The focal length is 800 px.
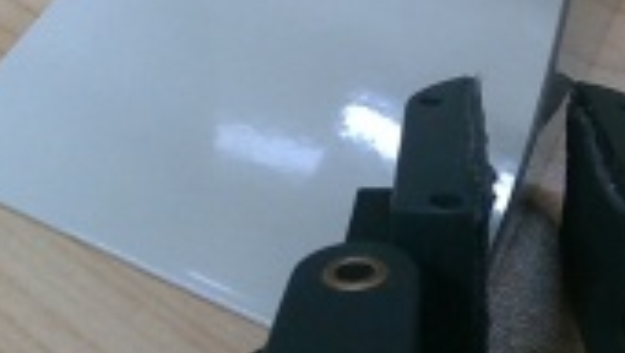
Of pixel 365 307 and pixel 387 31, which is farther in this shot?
pixel 387 31

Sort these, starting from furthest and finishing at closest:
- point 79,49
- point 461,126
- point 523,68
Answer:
point 79,49, point 523,68, point 461,126

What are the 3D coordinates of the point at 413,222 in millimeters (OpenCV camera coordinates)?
(9, 4, 74)

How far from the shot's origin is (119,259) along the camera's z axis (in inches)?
4.67

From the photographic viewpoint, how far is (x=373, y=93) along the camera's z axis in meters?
0.124

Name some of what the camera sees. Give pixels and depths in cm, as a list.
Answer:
- flat base plate [288,16]: 13.3 cm

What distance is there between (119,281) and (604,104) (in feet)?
0.228

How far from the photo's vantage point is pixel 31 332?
116 millimetres

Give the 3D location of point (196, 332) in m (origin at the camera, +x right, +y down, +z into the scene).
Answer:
(-0.015, 0.020, 0.112)

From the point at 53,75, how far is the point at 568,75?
0.265 feet

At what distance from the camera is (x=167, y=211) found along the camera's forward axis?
0.120 m

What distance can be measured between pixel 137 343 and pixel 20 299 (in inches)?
0.72

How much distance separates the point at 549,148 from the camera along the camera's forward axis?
0.100 meters

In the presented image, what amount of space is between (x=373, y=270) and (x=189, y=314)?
48 millimetres

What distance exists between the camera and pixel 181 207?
0.120 meters

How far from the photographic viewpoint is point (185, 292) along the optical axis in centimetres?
11.4

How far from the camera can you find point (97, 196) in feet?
0.406

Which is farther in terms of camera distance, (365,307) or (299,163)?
(299,163)
